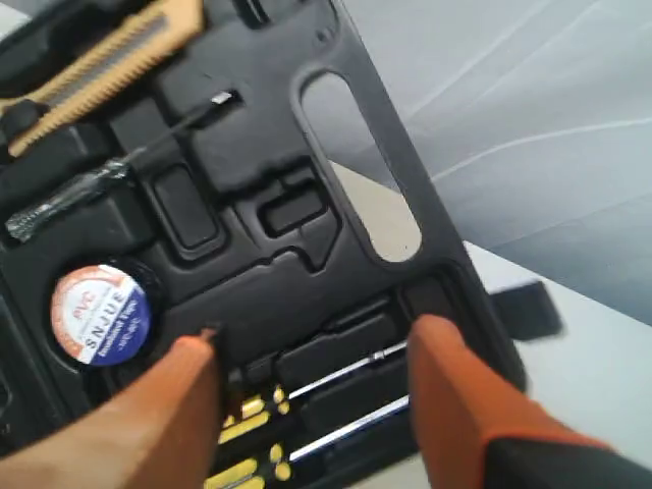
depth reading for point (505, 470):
6.7 cm
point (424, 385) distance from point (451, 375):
1.7 cm
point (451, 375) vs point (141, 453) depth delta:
2.6 cm
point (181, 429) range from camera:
8.4 cm
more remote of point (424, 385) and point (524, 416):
point (424, 385)
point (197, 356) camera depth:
9.6 cm
